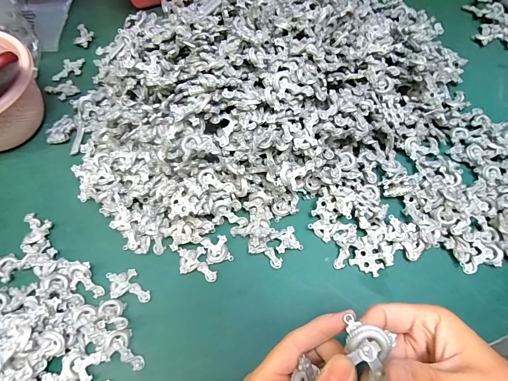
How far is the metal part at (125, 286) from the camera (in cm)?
34.2
